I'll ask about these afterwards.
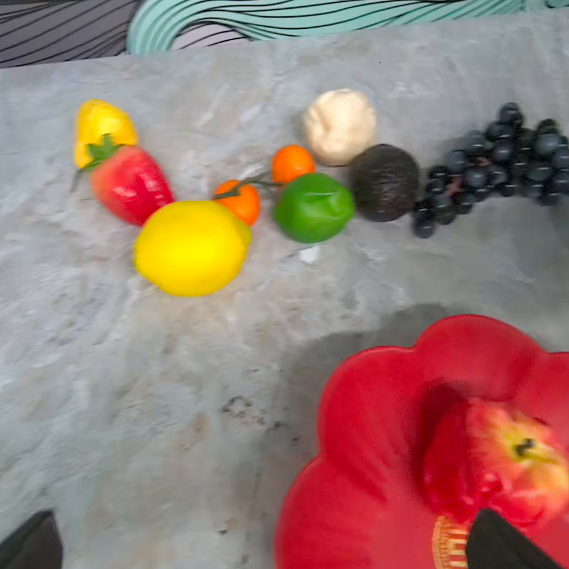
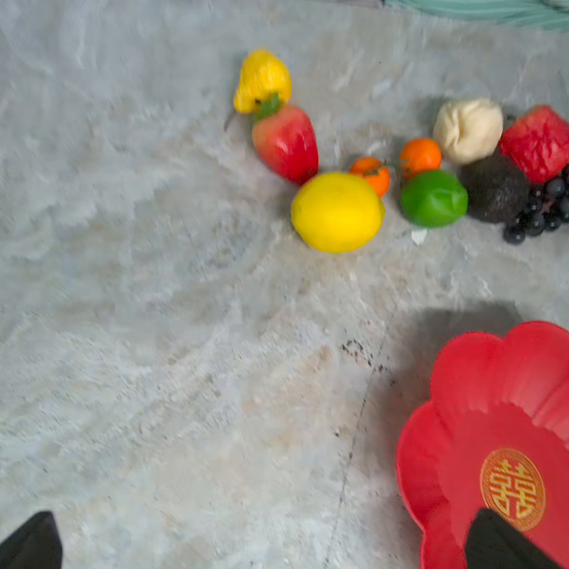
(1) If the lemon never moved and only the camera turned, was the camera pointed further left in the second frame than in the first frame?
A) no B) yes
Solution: B) yes
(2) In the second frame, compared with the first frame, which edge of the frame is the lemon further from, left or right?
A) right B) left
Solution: B) left
